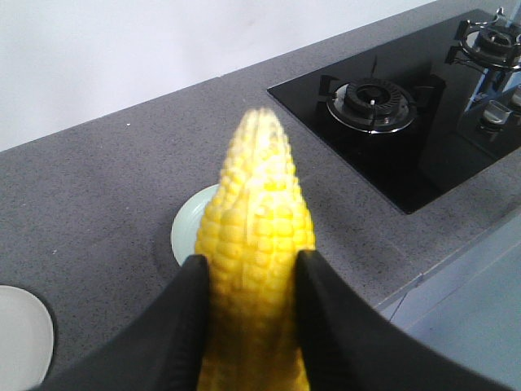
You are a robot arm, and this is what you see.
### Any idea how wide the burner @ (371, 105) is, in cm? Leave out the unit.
17.4

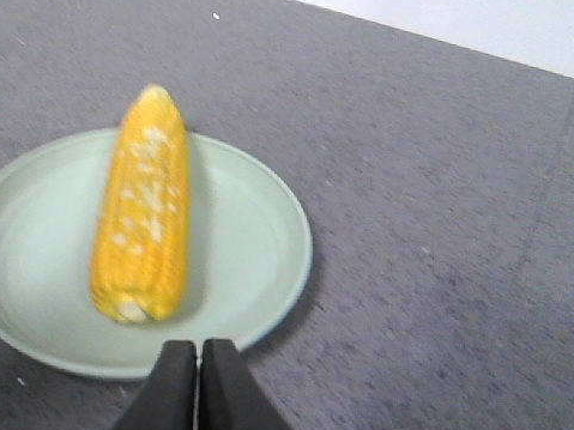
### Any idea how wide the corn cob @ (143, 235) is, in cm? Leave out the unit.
4.5

